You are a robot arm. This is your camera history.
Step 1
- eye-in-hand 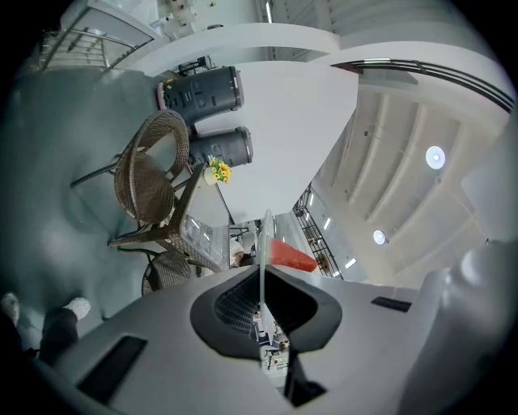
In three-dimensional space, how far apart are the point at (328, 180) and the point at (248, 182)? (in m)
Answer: 6.03m.
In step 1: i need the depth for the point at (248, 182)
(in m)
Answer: 2.96m.
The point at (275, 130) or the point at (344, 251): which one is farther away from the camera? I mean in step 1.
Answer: The point at (344, 251).
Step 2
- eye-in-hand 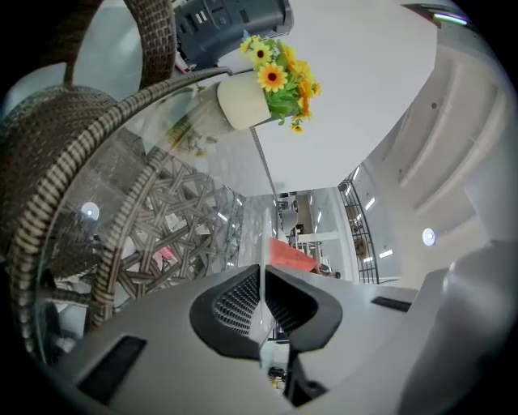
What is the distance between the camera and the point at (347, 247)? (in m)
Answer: 3.46m.
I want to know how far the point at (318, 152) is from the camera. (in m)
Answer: 2.16m.
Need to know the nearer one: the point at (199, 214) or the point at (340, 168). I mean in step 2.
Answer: The point at (199, 214).
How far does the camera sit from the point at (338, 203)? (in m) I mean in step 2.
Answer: 4.32m.
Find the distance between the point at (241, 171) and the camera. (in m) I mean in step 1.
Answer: 2.71m.
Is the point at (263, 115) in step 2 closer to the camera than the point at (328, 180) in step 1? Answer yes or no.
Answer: Yes.
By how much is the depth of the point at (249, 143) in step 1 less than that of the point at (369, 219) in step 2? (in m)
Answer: 3.67m.
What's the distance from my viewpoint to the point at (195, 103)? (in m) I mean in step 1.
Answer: 1.08m.
